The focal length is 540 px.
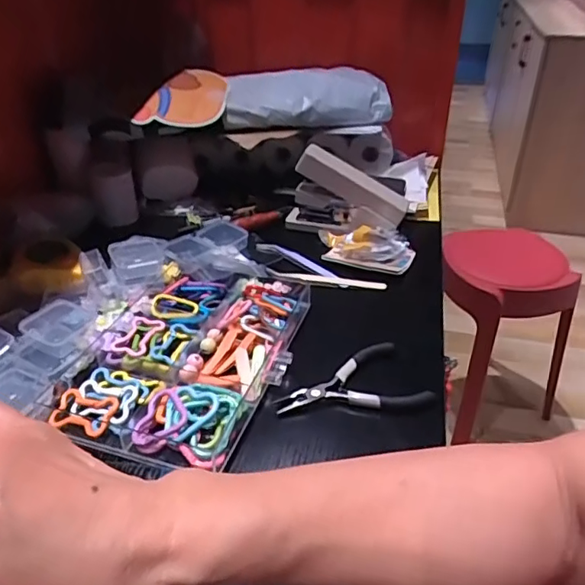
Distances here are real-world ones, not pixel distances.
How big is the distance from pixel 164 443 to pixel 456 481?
190mm

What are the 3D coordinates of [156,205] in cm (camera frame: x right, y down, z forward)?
(-17.2, -10.9, 68.0)

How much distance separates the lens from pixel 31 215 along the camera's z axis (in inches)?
20.79

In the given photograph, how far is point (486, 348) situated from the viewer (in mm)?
1148

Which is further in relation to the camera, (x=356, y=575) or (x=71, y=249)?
(x=71, y=249)

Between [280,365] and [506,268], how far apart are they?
78.6 cm

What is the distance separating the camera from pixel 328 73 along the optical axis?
26.18 inches

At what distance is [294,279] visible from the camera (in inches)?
20.85

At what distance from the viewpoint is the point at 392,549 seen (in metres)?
0.254

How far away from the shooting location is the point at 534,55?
177.9cm

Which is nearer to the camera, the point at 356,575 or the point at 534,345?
the point at 356,575

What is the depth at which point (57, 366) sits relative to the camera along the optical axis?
417 mm

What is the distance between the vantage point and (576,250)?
72.10 inches

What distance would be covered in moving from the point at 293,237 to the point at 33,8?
0.397m

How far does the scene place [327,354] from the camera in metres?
0.642

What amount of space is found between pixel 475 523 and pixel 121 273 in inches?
14.70

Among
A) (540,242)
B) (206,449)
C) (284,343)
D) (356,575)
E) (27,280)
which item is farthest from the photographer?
(540,242)

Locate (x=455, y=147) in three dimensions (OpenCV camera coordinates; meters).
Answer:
(0.716, -0.639, 2.369)

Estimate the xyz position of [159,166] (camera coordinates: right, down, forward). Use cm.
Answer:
(-16.0, -15.3, 65.3)

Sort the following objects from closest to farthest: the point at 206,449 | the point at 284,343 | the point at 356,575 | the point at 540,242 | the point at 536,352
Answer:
the point at 356,575 < the point at 206,449 < the point at 284,343 < the point at 540,242 < the point at 536,352

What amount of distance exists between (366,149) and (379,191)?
122 mm

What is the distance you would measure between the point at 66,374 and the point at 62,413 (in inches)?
1.51

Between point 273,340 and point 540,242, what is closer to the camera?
point 273,340
